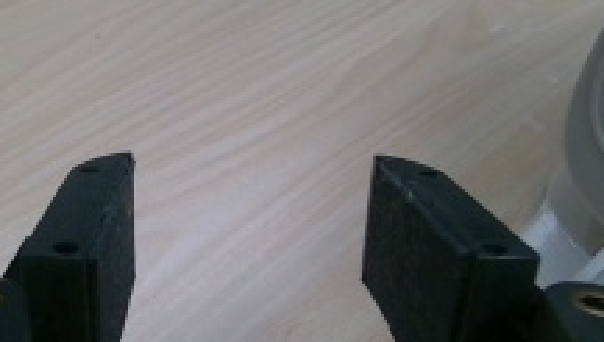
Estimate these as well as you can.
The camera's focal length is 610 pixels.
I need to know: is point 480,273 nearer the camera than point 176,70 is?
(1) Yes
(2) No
1
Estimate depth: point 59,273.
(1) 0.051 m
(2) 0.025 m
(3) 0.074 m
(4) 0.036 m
3
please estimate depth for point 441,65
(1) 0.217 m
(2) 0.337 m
2
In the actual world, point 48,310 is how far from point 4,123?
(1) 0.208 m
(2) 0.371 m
1
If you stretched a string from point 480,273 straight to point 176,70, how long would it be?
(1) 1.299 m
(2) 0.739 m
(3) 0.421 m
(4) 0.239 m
4
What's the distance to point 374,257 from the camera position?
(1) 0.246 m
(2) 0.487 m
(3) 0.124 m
3
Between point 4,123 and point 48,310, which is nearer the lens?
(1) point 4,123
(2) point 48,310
2
